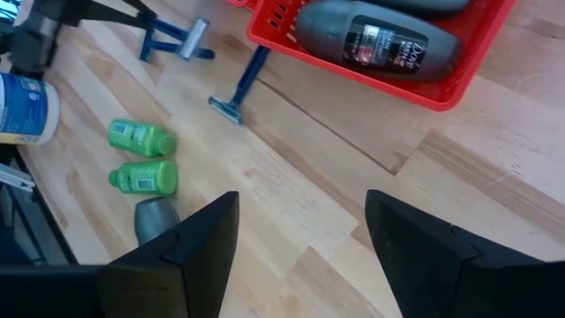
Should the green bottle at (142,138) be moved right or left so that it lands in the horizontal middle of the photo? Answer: right
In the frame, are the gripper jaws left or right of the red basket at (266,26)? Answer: right
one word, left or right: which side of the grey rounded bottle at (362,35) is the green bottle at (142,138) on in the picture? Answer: left
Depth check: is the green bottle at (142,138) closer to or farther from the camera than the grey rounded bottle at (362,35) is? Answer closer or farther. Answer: farther
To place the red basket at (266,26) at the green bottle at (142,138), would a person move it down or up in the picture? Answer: down
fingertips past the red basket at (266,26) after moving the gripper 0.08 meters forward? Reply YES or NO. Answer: NO
